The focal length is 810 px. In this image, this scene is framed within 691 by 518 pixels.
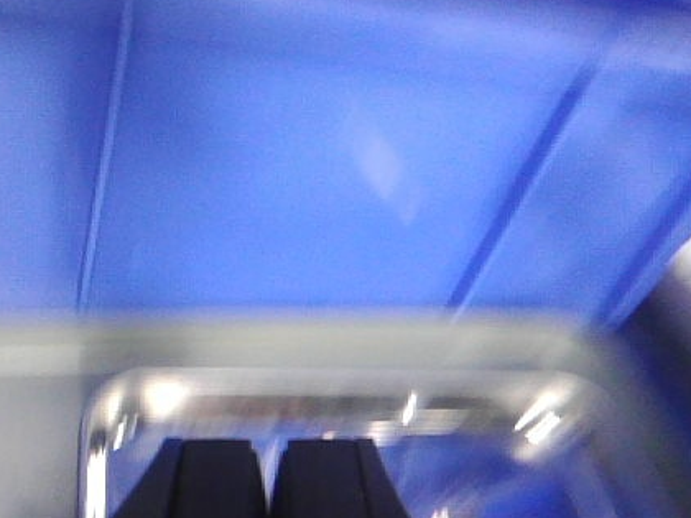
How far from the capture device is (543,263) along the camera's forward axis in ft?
1.300

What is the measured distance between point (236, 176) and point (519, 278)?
16.3cm

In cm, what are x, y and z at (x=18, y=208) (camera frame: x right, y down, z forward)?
(-11.7, -1.8, 28.2)

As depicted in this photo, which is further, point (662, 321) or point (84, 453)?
point (662, 321)

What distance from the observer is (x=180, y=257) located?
0.321 meters

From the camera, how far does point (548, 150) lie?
0.340 m

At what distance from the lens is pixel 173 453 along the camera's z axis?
103 millimetres

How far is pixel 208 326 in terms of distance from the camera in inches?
13.77

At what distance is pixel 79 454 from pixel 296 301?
114 mm

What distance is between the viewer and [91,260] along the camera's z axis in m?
0.308

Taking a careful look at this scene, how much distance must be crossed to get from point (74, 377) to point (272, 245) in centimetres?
9.9

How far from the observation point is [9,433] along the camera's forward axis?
0.998ft

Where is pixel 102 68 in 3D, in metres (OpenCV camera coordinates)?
(-0.076, -0.060, 0.249)

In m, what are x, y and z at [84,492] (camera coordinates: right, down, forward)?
(-0.097, 0.087, 0.296)

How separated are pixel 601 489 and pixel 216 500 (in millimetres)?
327

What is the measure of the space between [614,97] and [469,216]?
2.84 inches

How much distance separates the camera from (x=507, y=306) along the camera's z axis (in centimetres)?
41.3

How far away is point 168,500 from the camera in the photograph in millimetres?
92

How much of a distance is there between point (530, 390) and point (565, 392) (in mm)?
16

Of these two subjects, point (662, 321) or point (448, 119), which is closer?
point (448, 119)

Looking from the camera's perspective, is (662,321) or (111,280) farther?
(662,321)
